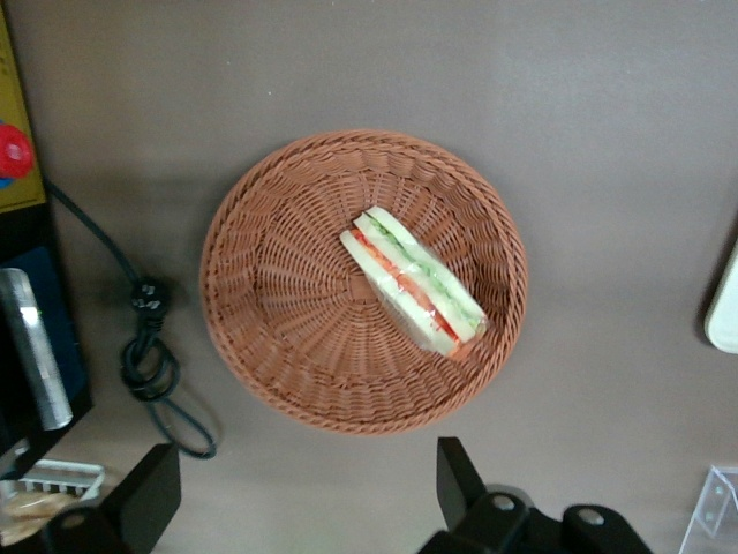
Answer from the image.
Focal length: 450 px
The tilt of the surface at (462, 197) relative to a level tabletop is 62°.
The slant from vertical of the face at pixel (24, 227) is 7°.
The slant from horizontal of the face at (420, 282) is 47°.
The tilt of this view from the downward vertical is 19°.
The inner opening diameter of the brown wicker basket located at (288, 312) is 27.3 centimeters.
